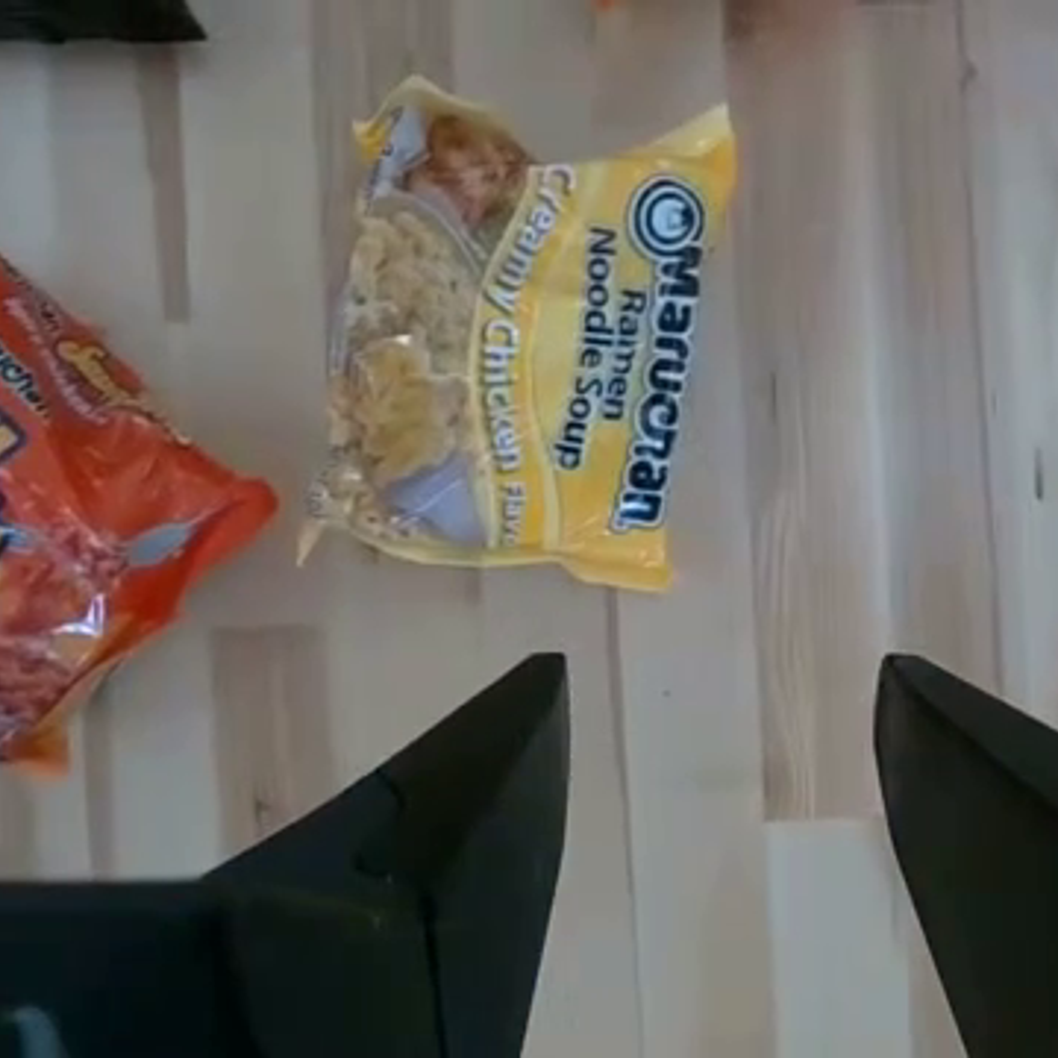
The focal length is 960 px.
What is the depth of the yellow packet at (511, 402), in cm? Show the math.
Real size ≈ 11.3 cm
Opposite edges: (489, 564), (544, 165)
Apparent size = √((544 − 489)² + (564 − 165)²) = 403 px
Depth = focal length × real size / apparent size = 960 × 11.3 / 403 = 26.9 cm
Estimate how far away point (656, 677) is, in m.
0.31
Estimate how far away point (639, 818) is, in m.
0.31
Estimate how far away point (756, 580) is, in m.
0.31
